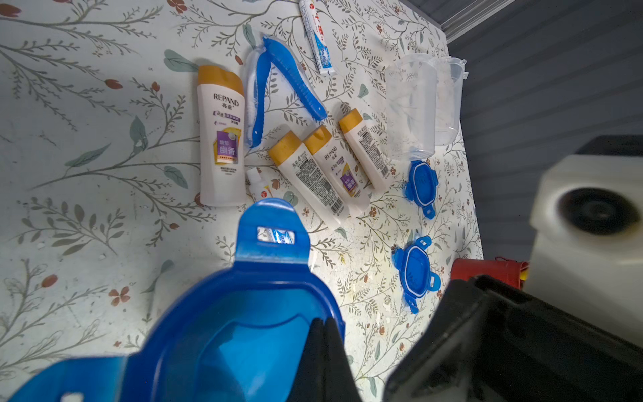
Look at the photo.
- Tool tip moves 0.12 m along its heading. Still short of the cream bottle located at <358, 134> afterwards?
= yes
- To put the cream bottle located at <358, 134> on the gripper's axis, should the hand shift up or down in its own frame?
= up
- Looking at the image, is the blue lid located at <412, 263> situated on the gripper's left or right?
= right
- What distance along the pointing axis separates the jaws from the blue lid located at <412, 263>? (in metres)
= 0.241
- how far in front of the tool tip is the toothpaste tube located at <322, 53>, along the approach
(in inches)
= 11.5
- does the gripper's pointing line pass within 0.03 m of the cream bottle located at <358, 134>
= no
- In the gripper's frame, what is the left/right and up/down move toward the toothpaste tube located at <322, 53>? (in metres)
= right: 0.003, up: 0.117
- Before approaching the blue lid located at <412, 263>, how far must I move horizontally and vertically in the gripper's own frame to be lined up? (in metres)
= right: 0.160, down: 0.179
